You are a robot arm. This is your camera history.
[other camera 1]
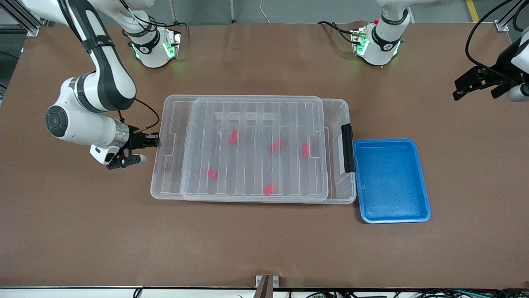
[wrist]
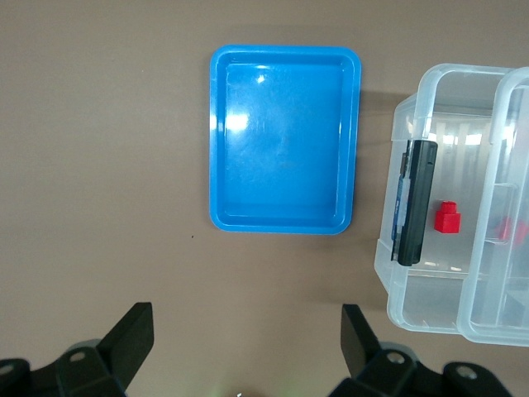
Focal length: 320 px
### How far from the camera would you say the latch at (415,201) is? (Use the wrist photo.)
~441 millimeters

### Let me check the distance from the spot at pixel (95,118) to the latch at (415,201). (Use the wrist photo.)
~575 millimeters

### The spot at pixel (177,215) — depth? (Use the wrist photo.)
~626 millimeters

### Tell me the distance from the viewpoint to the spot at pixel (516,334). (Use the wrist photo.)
~467 millimeters

